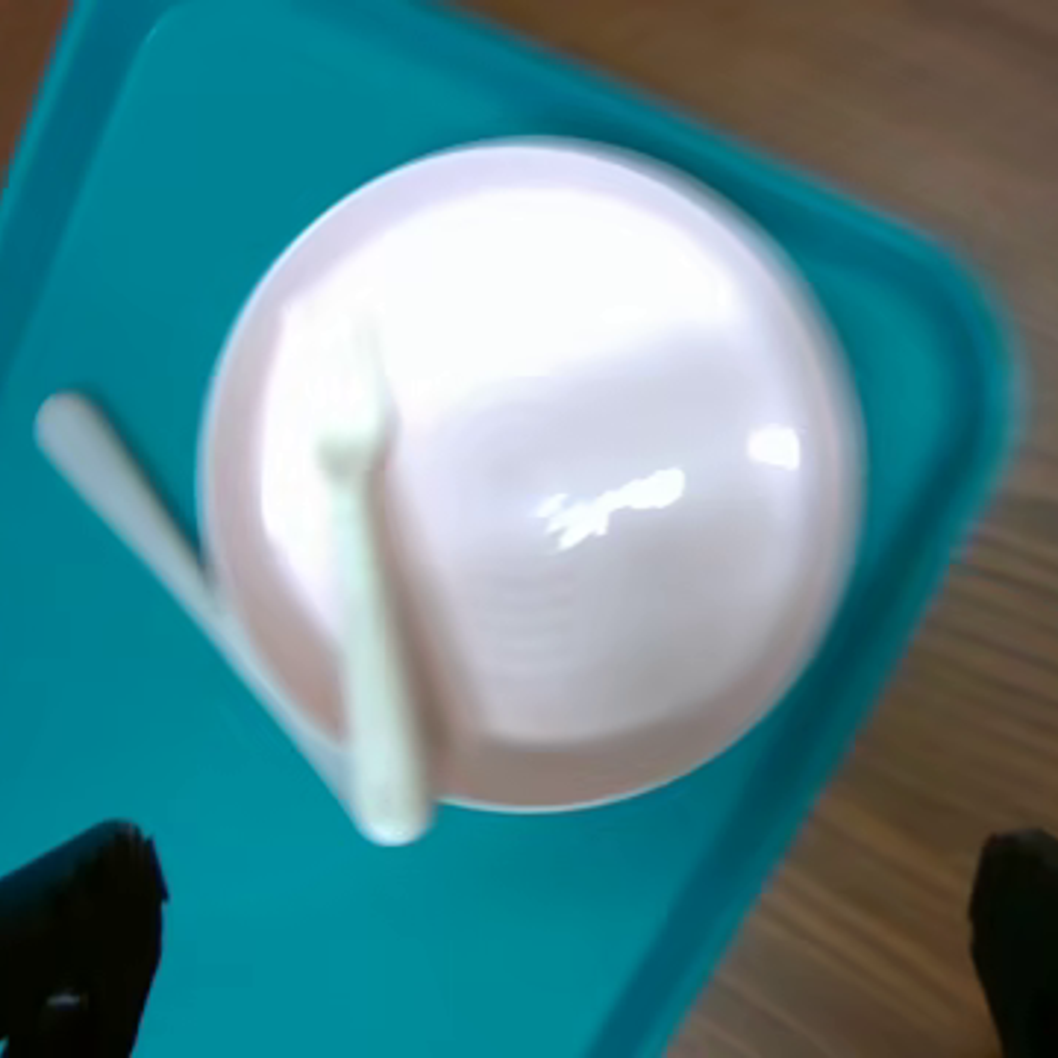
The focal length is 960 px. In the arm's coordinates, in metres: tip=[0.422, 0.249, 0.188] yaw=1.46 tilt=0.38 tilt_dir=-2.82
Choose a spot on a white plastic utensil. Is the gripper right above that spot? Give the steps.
White plastic utensil: at (392, 809)
Where the gripper would land: (671, 592)
Offset right in the image ≈ -0.076 m
Offset up in the image ≈ -0.061 m
Image right, in the arm's axes = (cos(yaw), sin(yaw)) = (cos(1.46), sin(1.46)) = (0.111, 0.994)
Image up, in the arm's axes = (-sin(yaw), cos(yaw)) = (-0.994, 0.111)
Move = offset right × image right + offset up × image up = -0.076 × (0.111, 0.994) + (-0.061) × (-0.994, 0.111) = (0.052, -0.082) m
New position = tip + move = (0.422, 0.249) + (0.052, -0.082) = (0.474, 0.167) m
Length of the move = √(0.052² + (-0.082)²) = 0.097 m
Lined up (within 0.02 m)? 0.097 ≥ 0.02, so no
